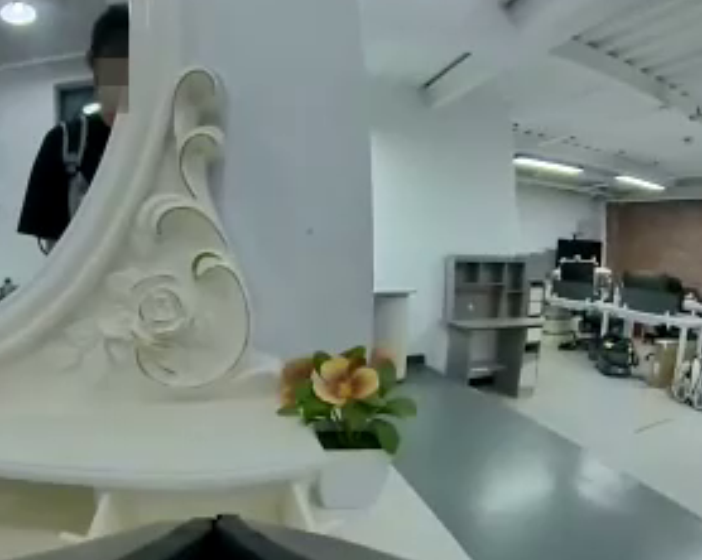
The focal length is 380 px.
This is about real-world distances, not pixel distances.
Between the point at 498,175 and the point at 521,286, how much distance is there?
1092 millimetres

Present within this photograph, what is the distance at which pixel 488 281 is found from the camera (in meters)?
3.833

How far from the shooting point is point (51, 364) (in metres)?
0.282

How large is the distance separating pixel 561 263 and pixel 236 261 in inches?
198.67

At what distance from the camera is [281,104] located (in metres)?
0.382

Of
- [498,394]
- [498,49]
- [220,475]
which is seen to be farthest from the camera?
[498,394]

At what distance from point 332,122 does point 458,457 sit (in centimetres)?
209.0

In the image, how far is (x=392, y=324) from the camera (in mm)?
3320

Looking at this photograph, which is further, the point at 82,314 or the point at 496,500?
the point at 496,500

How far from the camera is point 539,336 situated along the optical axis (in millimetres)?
3868

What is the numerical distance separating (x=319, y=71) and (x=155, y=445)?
0.402 meters

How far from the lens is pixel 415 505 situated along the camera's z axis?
341 millimetres

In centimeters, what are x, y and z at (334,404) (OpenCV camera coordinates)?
(-1.0, 10.2, 30.9)

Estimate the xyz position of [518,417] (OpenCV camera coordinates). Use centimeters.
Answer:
(124.0, 93.4, 270.5)

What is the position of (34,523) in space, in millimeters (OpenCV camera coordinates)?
(-265, 218, 215)

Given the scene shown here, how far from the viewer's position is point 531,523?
1.477 metres

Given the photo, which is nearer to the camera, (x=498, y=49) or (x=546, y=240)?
(x=498, y=49)

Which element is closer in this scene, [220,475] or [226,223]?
[220,475]

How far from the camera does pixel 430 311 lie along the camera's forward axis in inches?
144.92

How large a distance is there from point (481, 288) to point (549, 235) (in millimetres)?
1668

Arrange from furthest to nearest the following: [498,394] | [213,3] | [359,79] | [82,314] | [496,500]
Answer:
[498,394]
[496,500]
[359,79]
[213,3]
[82,314]

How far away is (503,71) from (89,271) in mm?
3398

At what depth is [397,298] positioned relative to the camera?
3325 mm
